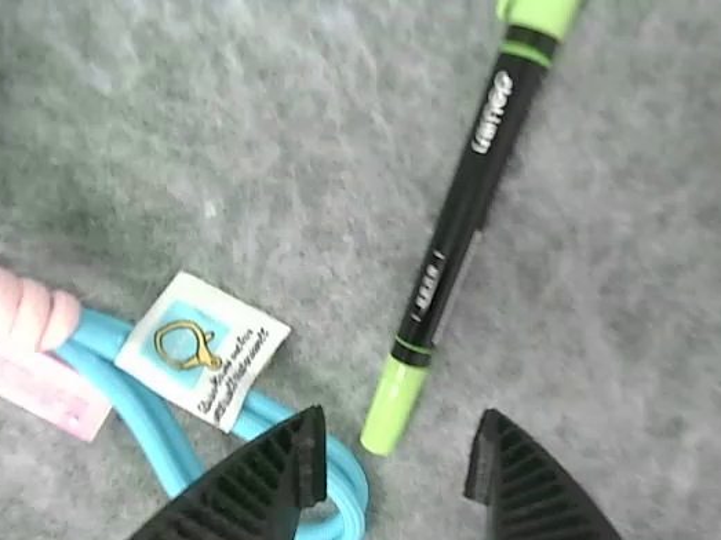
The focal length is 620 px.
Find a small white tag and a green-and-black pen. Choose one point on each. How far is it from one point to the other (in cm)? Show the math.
Small white tag: at (201, 345), depth ≈ 14.9 cm
Green-and-black pen: at (538, 24), depth ≈ 13.1 cm
Gap in the image plane ≈ 10.2 cm
Depth gap = 14.9 − 13.1 = 1.8 cm
Straight-line distance = √(gap in the image plane² + depth gap²) = √(10.2² + 1.8²) = 10.4 cm
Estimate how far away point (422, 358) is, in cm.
15.1
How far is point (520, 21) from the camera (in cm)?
13.1
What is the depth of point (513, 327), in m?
0.158
